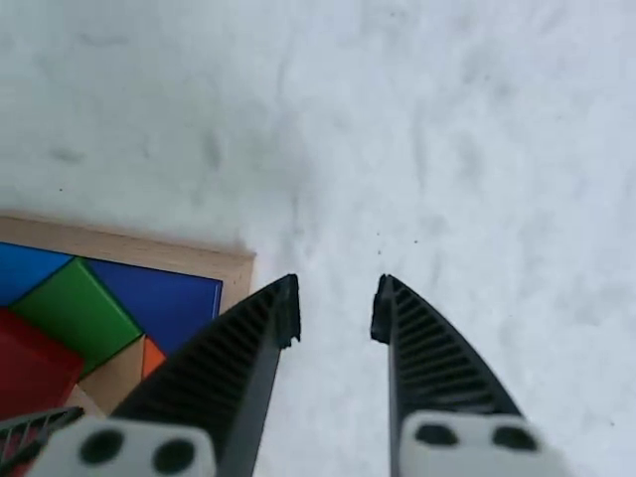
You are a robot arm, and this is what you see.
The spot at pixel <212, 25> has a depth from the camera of 15.5 cm.
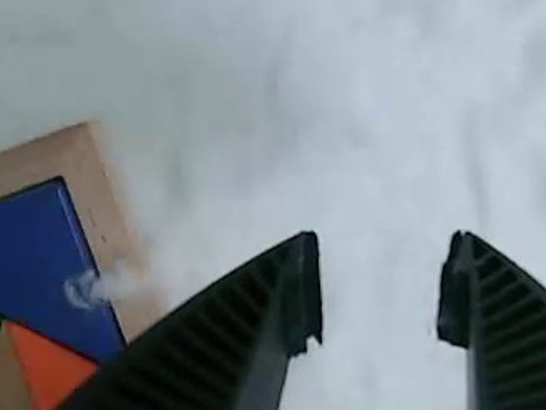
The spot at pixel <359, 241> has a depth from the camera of 17.5 cm.
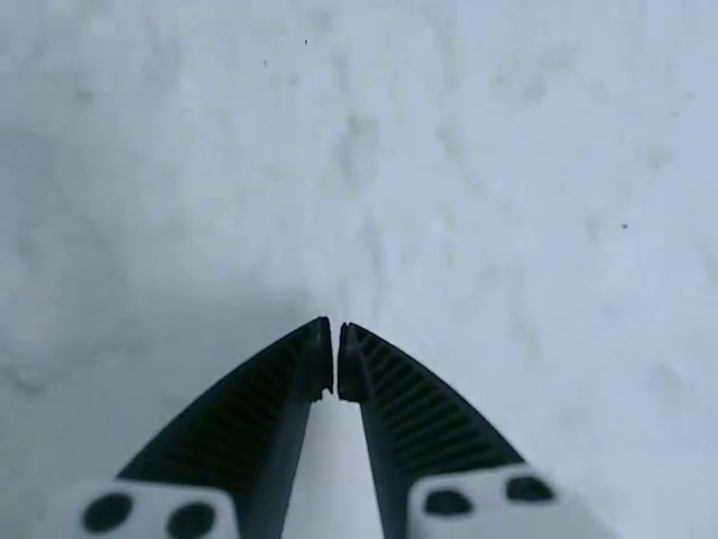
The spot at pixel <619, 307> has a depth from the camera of 15.3 cm.
